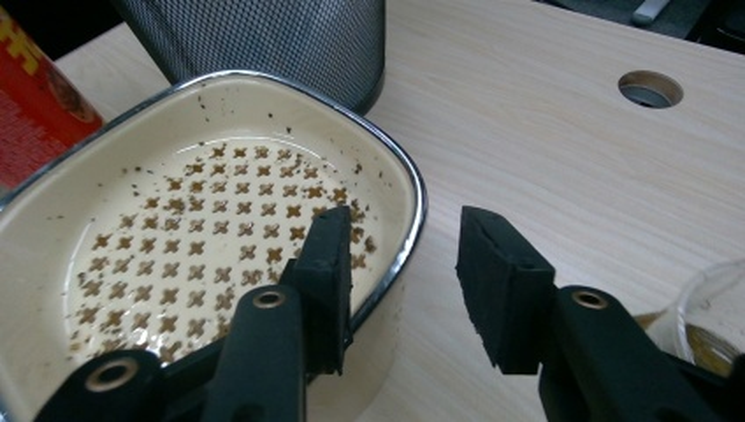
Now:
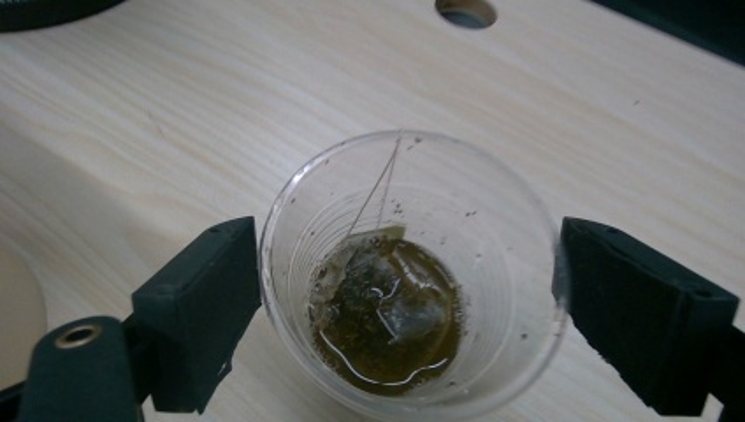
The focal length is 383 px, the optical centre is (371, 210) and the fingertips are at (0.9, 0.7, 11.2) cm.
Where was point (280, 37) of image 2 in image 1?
[493, 133]
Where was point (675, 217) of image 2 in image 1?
out of view
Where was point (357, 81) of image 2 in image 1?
[570, 169]
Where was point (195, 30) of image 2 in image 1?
[424, 133]
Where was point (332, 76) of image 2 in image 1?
[547, 165]
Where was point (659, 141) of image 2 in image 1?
out of view
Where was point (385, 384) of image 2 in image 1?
out of view
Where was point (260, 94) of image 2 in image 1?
[495, 187]
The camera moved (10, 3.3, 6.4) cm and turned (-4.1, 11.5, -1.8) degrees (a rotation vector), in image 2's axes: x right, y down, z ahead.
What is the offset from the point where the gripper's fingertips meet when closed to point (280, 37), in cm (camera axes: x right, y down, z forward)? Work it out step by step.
In image 1: (493, 133)
Lens distortion: small
Corrected for the turn = (493, 133) rotated by (4.1, -11.5, 1.8) degrees = (416, 111)
Parallax in x = 416 − 280 = 136 px
Pixels from centre = 416 − 371 = 45 px
Depth = (focal length × move right − pixels from centre × move ahead) ÷ parallax = (383 × 10 − 45 × 6.4) ÷ 136 = (3830 − 288) ÷ 136 = 3542 ÷ 136 = 26.0 cm
Right of the camera = (x − centre x) × depth ÷ focal length = (280 − 371) × 26.0 ÷ 383 = -6.2 cm
Down from the camera = (y − centre y) × depth ÷ focal length = (37 − 210) × 26.0 ÷ 383 = -11.7 cm
Offset = (right, down, depth) − fingertips = (-6.2, -11.7, 26.0) − (0.9, 0.7, 11.2) = (-7.1, -12.4, 14.8) cm
Between the fingers? no
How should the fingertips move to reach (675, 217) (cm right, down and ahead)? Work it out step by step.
In image 1: out of view, so can't triangulate
Depth by eye ≈ 21.6 cm
Right of the camera ≈ 17.3 cm
Down from the camera ≈ 0.4 cm
Offset = (right, down, depth) − fingertips = (17.3, 0.4, 21.6) − (0.9, 0.7, 11.2) = (16.4, -0.3, 10.4) cm
Between the fingers? no
